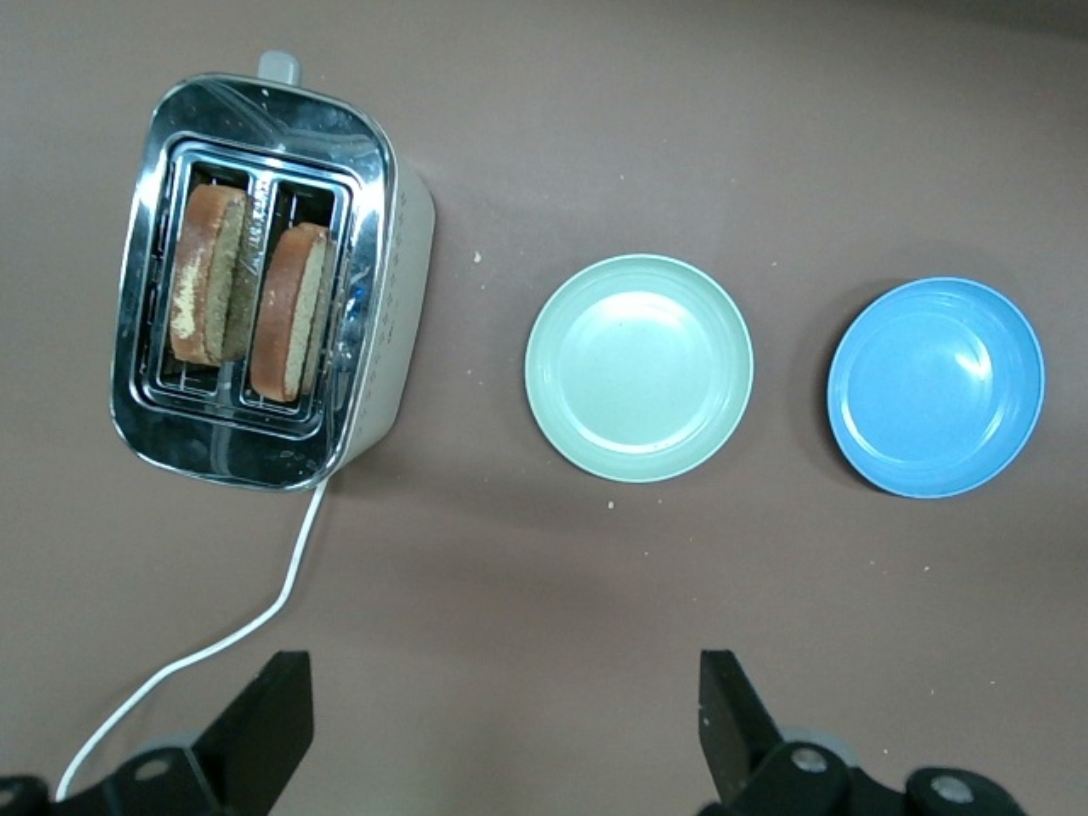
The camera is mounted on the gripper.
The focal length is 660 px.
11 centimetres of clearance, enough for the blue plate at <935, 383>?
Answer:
no
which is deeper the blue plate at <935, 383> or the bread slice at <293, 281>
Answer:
The blue plate.
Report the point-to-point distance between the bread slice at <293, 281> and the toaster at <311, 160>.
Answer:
The distance is about 8.4 centimetres.
